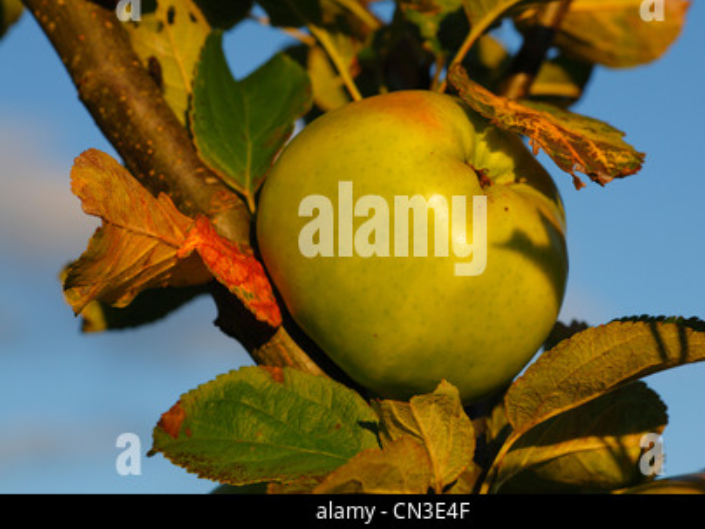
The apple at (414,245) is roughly 7.9 cm across.
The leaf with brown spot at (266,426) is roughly 2.7 cm across.
